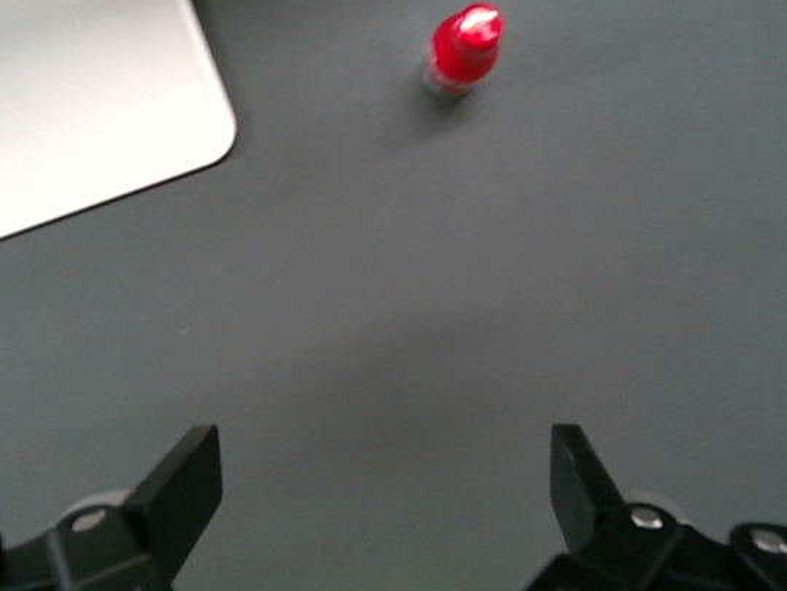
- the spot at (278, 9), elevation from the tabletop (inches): 0.0
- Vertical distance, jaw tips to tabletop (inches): 15.3
